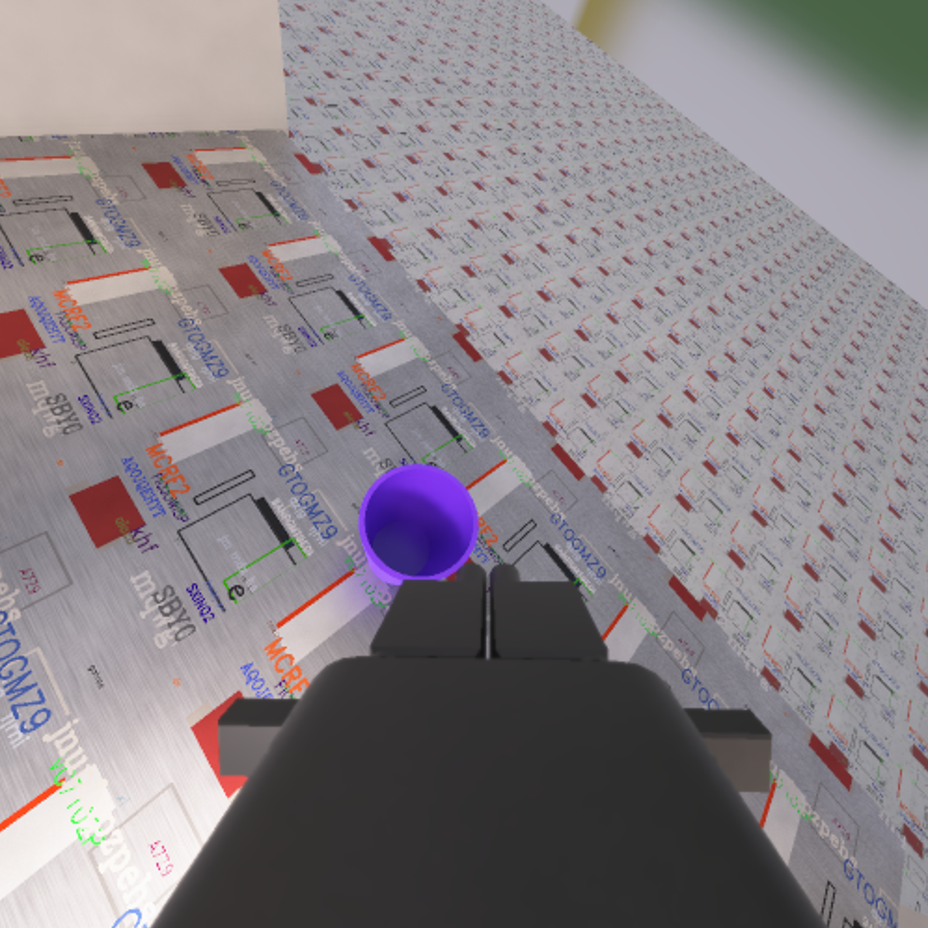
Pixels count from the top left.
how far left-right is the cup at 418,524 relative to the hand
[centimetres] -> left 5.1
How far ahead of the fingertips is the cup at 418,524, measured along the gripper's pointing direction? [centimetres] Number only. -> 15.6
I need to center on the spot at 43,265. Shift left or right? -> left
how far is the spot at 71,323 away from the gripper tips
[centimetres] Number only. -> 36.2
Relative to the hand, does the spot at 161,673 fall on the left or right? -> left
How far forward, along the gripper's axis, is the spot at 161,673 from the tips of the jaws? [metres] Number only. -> 0.073
